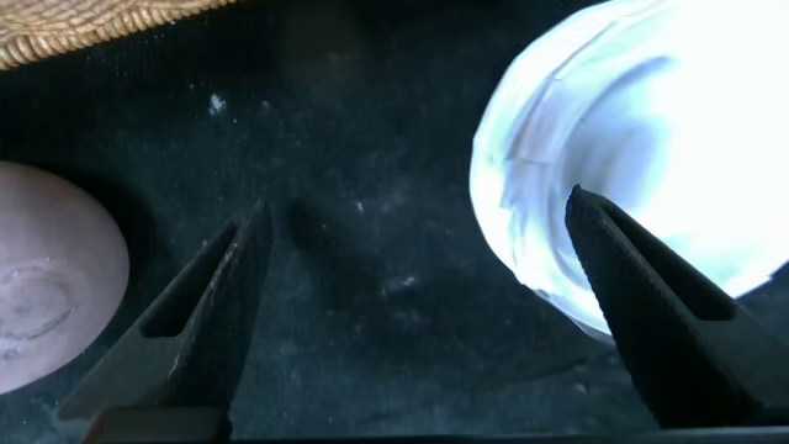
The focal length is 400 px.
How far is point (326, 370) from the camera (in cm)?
16.6
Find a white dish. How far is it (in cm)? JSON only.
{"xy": [641, 160], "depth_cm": 12.7}
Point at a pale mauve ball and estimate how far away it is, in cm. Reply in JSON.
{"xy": [49, 284], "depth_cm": 10.7}
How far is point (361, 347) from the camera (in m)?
0.162
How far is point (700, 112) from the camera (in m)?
0.121
